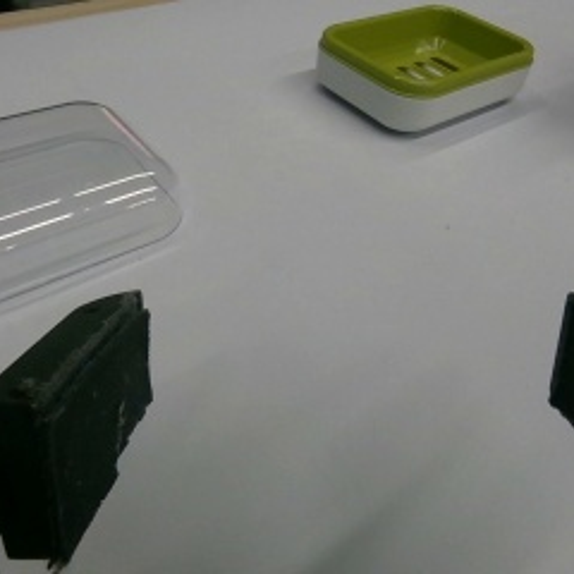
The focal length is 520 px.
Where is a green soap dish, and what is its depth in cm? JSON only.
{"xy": [419, 65], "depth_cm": 37.1}
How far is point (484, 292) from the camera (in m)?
0.24
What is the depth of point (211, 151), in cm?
28.9
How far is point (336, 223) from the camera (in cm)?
25.9
